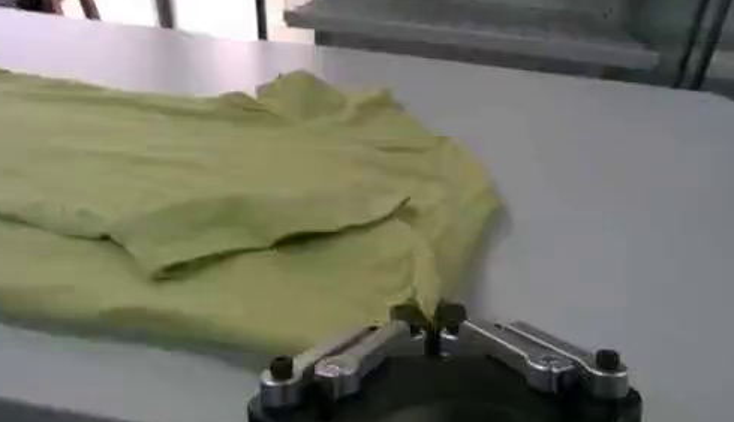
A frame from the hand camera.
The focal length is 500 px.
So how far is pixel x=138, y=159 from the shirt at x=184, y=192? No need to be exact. Around 65 mm.
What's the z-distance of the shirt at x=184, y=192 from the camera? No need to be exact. Around 338 mm.
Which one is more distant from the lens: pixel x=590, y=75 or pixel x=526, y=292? Pixel x=590, y=75.
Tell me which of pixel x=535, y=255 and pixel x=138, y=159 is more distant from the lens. Pixel x=138, y=159.
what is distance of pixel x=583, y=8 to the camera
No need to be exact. Around 1396 mm.
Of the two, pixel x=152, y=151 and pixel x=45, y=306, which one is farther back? Pixel x=152, y=151.
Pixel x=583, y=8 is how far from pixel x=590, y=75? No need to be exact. Around 196 mm.
